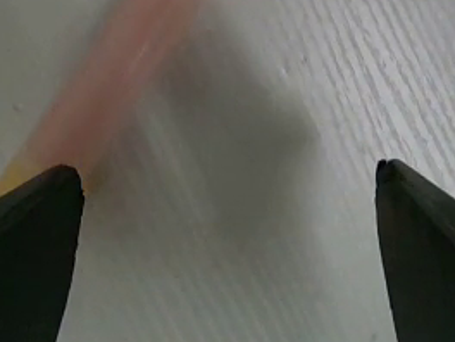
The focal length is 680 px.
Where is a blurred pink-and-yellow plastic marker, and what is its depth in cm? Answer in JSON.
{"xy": [128, 50], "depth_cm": 17.0}
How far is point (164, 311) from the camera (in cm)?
18.1
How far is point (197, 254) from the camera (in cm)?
18.0
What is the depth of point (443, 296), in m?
0.096
